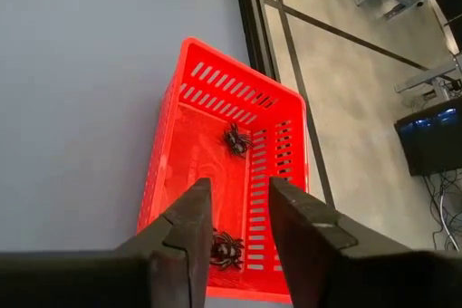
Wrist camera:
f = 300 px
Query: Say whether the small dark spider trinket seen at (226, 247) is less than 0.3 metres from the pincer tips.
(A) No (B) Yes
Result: (B)
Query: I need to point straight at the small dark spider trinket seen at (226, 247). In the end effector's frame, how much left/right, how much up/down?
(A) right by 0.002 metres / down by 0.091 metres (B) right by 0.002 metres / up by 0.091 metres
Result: (A)
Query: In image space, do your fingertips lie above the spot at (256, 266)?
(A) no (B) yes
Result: (B)
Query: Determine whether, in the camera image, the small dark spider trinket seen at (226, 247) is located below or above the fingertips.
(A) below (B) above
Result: (A)
